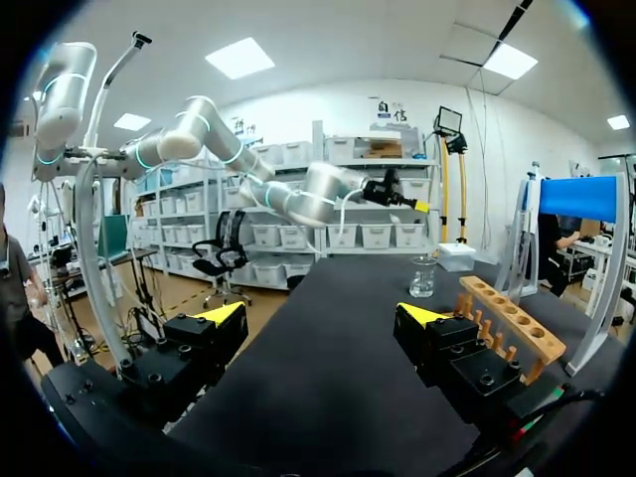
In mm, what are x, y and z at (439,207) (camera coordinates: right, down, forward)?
(1104, -234, 1742)

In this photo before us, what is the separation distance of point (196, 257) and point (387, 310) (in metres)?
2.75

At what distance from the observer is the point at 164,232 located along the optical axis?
2.53 meters

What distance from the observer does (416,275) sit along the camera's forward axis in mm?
422

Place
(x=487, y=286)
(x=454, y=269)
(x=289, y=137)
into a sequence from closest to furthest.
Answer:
1. (x=487, y=286)
2. (x=454, y=269)
3. (x=289, y=137)

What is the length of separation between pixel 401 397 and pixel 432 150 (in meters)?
2.55

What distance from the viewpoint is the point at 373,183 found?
1.937 ft

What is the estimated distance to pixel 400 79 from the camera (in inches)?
80.91

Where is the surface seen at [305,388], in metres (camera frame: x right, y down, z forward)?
(-0.020, 0.186, 0.199)

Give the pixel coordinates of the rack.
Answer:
[507, 324]

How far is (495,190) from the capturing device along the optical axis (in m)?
1.97

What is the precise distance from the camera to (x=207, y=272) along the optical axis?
1688 millimetres

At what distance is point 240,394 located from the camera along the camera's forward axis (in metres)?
0.18

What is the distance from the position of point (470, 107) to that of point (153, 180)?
481.2 centimetres

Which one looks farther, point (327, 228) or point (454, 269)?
point (327, 228)

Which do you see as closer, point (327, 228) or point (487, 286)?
point (487, 286)

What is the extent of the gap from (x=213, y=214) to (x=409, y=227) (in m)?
2.23

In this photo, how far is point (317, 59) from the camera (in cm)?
176.4
